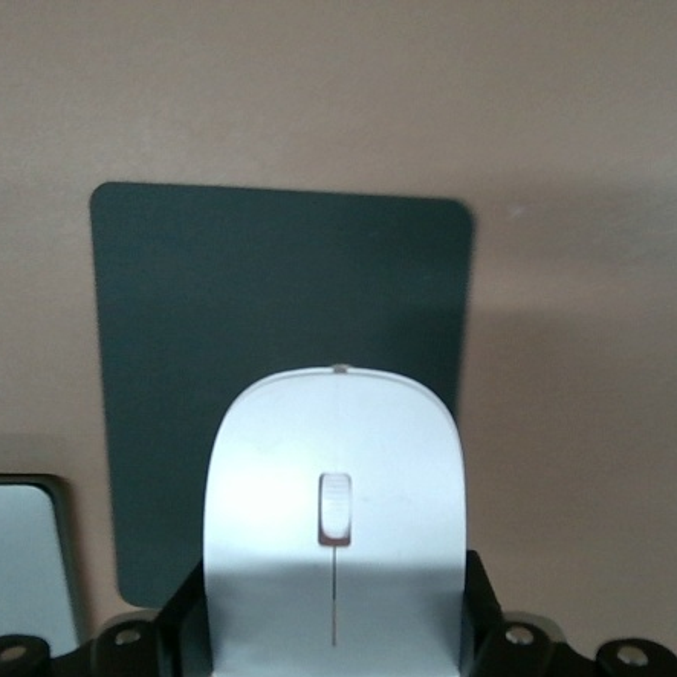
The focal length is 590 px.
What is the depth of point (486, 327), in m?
0.26
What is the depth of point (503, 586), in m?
0.29
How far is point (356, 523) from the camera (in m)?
0.12
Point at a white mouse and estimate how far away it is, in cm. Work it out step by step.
Position in the image: (333, 523)
Edge pixels: (204, 550), (465, 550)
Apparent size = 465 − 204 = 261 px
Physical size ≈ 5.5 cm
Distance from the camera = focal length × physical size ÷ apparent size = 590 × 5.5 ÷ 261 = 12.4 cm
